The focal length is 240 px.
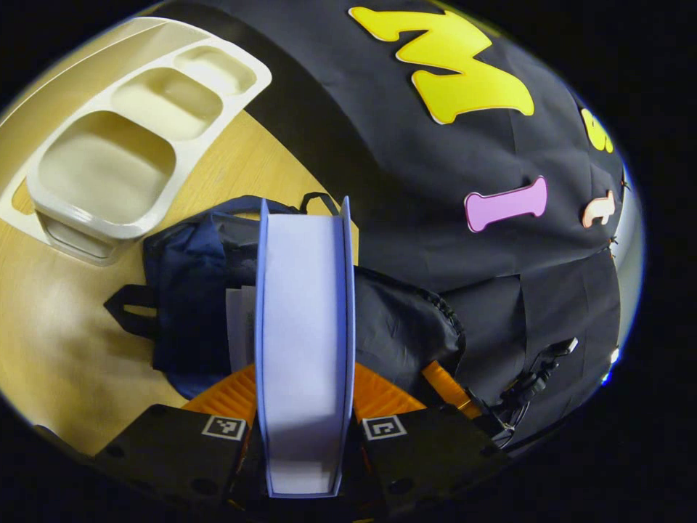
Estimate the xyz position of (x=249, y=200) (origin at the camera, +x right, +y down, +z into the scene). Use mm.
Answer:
(-148, -108, 319)

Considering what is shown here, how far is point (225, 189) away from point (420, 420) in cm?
36.6

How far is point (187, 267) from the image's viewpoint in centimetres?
20.4

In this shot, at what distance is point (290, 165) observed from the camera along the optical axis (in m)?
0.452

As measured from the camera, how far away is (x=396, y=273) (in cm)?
68.9

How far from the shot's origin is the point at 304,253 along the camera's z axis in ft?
0.350

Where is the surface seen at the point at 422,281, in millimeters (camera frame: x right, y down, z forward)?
(235, 69, 702)

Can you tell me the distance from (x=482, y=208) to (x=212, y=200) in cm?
58.8

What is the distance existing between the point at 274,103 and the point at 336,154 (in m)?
0.190

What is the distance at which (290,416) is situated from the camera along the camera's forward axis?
0.281 feet

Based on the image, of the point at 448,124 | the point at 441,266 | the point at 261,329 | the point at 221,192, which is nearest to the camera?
the point at 261,329

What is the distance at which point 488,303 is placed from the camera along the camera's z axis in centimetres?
71.8

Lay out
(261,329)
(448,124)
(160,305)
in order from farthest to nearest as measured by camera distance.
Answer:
(448,124), (160,305), (261,329)

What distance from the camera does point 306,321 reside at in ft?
0.327

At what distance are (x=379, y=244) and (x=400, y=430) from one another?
0.580 metres

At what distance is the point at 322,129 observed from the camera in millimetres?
410

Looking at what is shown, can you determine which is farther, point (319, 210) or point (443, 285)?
point (443, 285)

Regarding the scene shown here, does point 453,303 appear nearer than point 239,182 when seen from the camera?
No

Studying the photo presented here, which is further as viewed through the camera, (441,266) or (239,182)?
(441,266)

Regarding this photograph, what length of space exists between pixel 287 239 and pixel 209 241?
168mm

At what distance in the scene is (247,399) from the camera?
3.39 inches

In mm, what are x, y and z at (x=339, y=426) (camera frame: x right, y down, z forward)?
(1, 92, 86)

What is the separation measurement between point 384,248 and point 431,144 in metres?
0.334
